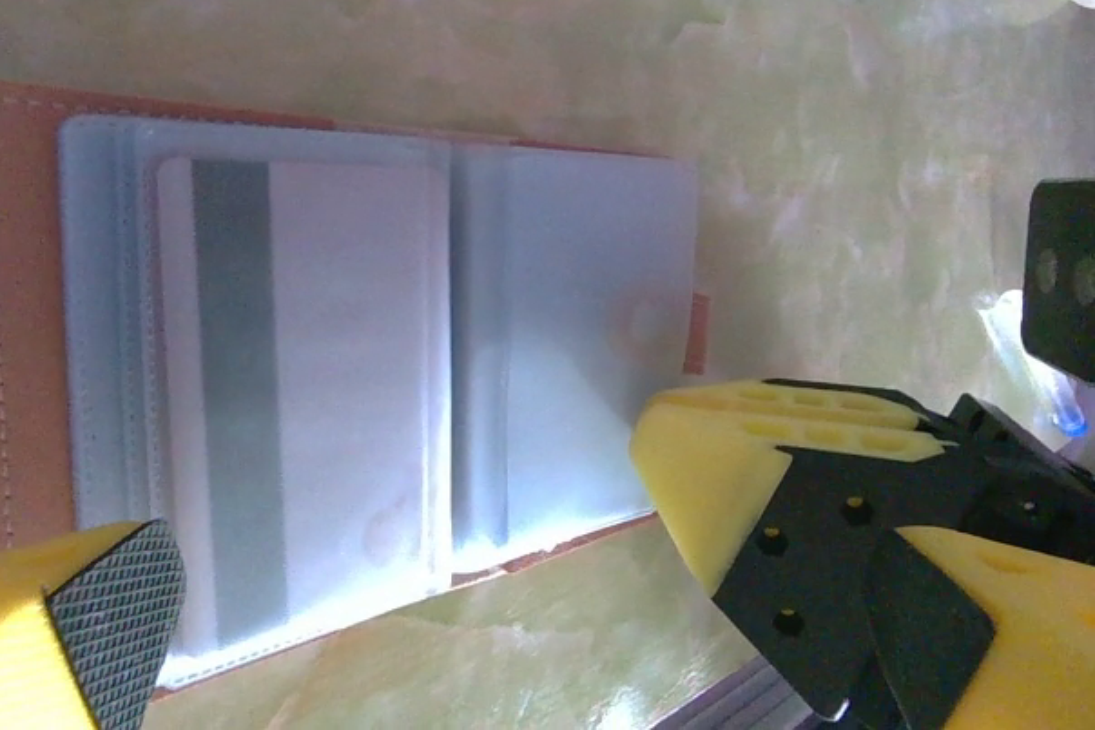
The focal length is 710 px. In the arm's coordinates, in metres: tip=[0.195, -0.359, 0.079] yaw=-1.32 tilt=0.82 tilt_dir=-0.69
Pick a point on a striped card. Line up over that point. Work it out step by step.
Striped card: at (298, 386)
Going straight down, the gripper lands at: (344, 437)
Offset right in the image: about -0.008 m
Offset up in the image: about 0.011 m
Image right, in the arm's axes = (cos(yaw), sin(yaw)) = (cos(-1.32), sin(-1.32)) = (0.248, -0.969)
Image up, in the arm's axes = (-sin(yaw), cos(yaw)) = (0.969, 0.248)
Move = offset right * image right + offset up * image up = -0.008 * (0.248, -0.969) + 0.011 * (0.969, 0.248) = (0.009, 0.010) m
Goal = tip + move = (0.195, -0.359) + (0.009, 0.010) = (0.204, -0.349) m
Length of the move = sqrt(0.009^2 + 0.010^2) = 0.013 m
Lined up before the move (within 0.02 m)? 0.013 < 0.02, so yes
